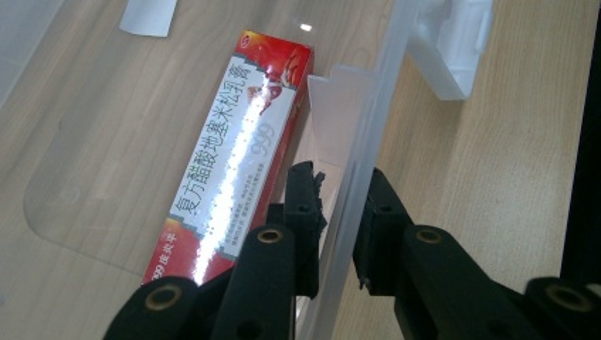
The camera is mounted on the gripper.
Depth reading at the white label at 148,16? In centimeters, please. About 20 cm from the camera.
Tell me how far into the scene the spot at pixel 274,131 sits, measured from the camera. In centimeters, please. Around 15 cm.
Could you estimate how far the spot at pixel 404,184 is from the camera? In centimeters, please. That's 17 cm.
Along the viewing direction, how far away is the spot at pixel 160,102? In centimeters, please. About 19 cm from the camera.
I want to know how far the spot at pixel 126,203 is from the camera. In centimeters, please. Around 17 cm.
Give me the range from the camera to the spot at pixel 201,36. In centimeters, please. The depth is 20 cm.
